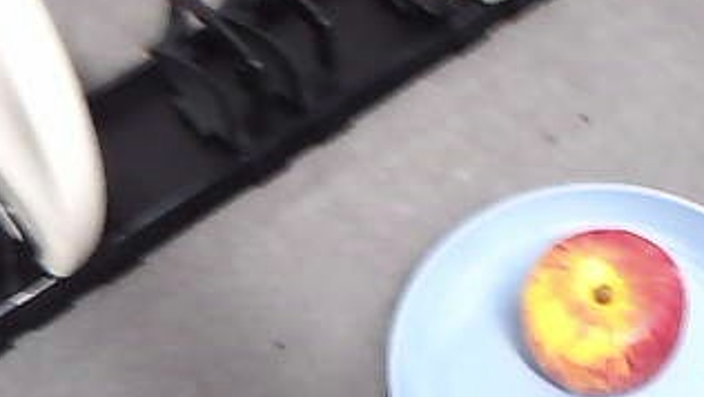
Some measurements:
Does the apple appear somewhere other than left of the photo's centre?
Yes
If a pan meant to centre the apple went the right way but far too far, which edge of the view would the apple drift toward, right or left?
Left
